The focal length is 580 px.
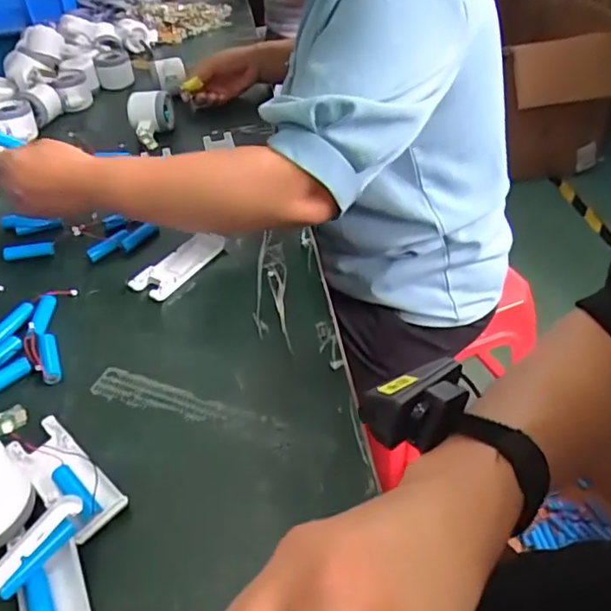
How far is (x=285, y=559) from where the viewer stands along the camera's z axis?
9.54 inches

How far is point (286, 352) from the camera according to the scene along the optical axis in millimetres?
504

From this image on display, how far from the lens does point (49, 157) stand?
535mm

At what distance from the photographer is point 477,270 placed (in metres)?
0.744

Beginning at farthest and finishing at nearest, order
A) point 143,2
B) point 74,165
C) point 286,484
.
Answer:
point 143,2 > point 74,165 > point 286,484

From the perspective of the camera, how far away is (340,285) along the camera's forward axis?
0.788 metres

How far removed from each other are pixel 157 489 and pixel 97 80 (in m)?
0.796

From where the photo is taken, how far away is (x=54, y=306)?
55.5cm

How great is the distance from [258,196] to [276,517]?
269mm

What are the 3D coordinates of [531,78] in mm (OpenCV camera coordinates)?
(674, -677, 1677)

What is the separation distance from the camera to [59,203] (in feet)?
1.844

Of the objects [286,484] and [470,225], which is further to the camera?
[470,225]

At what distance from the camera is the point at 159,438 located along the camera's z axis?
1.463ft

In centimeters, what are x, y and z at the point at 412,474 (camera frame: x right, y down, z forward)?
(5.5, 8.6, 30.7)

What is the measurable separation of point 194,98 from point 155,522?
0.642 meters

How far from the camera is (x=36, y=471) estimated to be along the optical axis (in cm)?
42.4

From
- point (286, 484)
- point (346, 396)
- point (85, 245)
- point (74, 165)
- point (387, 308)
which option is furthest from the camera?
point (387, 308)

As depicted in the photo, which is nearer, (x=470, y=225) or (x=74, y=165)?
(x=74, y=165)

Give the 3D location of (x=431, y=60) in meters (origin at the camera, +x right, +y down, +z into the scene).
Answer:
(0.119, -0.231, 0.526)

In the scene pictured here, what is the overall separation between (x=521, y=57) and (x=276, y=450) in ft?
5.257

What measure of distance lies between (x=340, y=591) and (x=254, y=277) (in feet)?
1.265

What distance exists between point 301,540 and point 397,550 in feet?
0.128

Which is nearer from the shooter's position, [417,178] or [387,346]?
[417,178]
